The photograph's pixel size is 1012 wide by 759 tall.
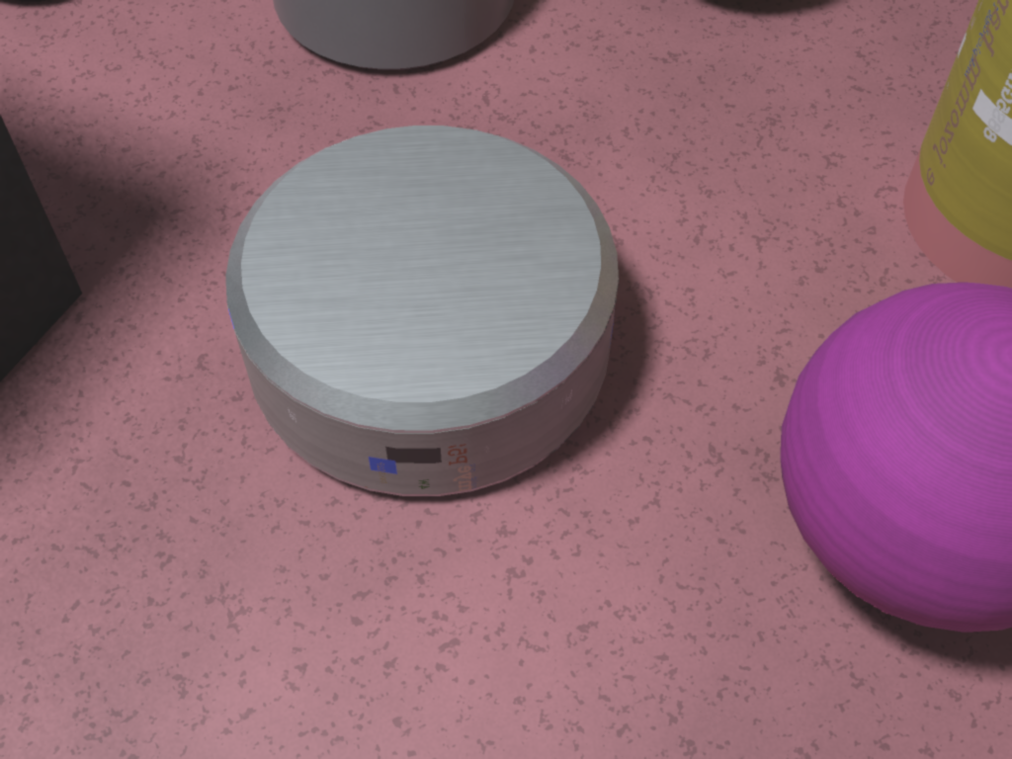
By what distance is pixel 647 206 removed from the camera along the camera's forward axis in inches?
12.44

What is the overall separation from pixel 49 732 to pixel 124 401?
0.253 ft

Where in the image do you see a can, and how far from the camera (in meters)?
[424, 308], 0.253 meters

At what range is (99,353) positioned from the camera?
0.29 metres

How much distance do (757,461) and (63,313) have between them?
169mm

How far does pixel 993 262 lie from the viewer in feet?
0.95

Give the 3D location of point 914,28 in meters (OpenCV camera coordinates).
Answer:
(0.119, -0.102, 0.355)

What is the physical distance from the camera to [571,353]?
24.9cm

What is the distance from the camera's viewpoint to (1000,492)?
202 millimetres

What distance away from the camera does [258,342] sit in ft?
0.82

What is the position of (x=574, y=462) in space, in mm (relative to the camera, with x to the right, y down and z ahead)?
(15, 18, 273)

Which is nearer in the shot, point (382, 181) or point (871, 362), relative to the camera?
point (871, 362)

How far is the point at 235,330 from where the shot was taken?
25.4 cm

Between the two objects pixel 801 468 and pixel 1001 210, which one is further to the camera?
pixel 1001 210

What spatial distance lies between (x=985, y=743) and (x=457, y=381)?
0.12m

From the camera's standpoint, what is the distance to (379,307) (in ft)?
0.83

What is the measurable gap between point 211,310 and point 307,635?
8.9 centimetres

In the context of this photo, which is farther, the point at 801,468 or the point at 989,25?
the point at 989,25
